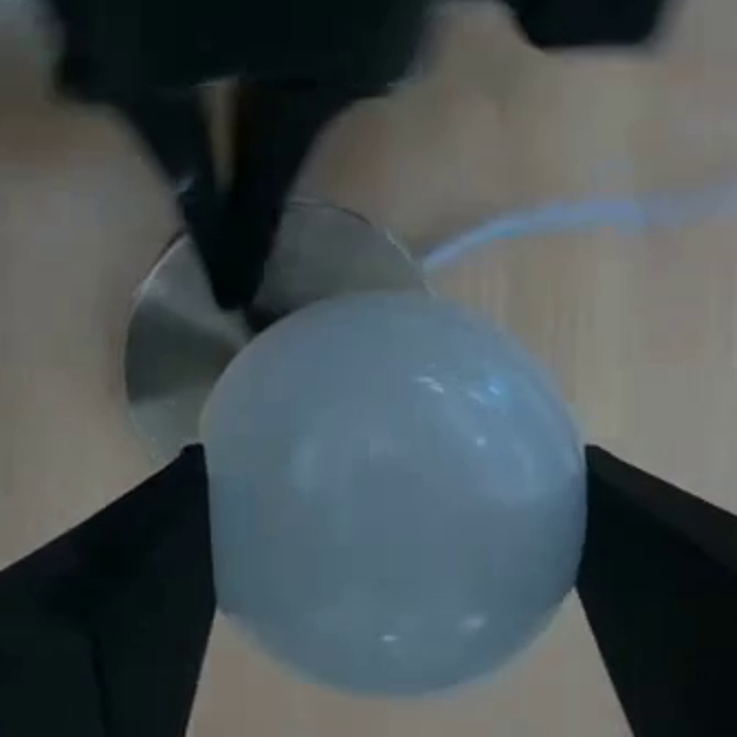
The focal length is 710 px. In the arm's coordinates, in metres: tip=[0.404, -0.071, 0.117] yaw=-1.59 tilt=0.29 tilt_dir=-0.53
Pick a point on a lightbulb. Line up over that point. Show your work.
Lightbulb: at (388, 498)
Where the gripper would land: (393, 463)
Error right in the image ≈ -0.005 m
Error up in the image ≈ 0.002 m
Image right, in the arm's axes = (cos(yaw), sin(yaw)) = (cos(-1.59), sin(-1.59)) = (-0.019, -1.000)
Image up, in the arm's axes = (-sin(yaw), cos(yaw)) = (1.000, -0.019)
Move = error right × image right + error up × image up = -0.005 × (-0.019, -1.000) + 0.002 × (1.000, -0.019) = (0.002, 0.005) m
New position = tip + move = (0.404, -0.071) + (0.002, 0.005) = (0.406, -0.066) m
Length of the move = √(0.002² + 0.005²) = 0.005 m
Already lined up (within 0.02 m)? 0.005 < 0.02, so yes
